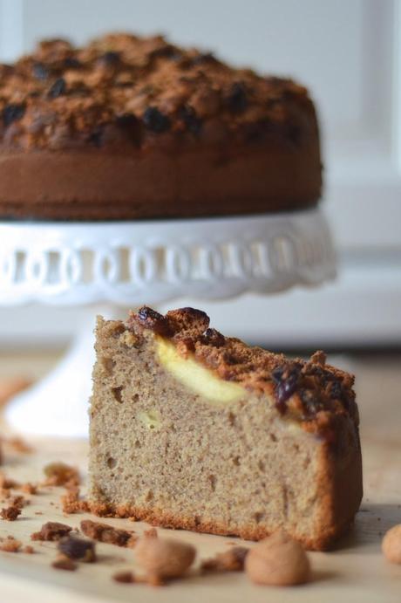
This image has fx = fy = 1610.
1. Tell me the width of the slice of cake near (220, 433) in the real world. In centimeters, please.
around 6.6 cm
2. How long do you think the cake crumb on table near (107, 533) is (centimeters)?
around 1.9 cm
3. Let me know the depth of the slice of cake near (220, 433). In centimeters, please.
around 55.9 cm
4. Estimate the distance between the camera and the cake crumb on table near (107, 533). In centimeters, please.
around 54.7 cm
